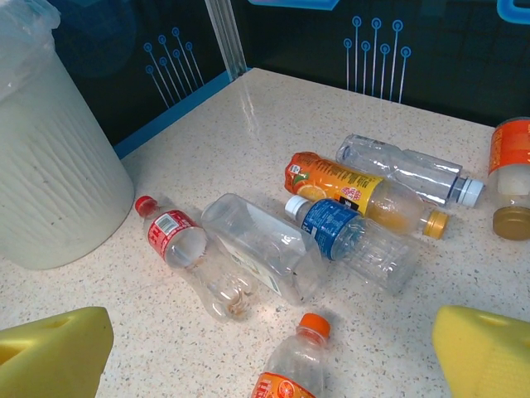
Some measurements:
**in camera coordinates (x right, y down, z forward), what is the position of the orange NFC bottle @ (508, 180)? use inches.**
(10.8, -1.0, 14.3)

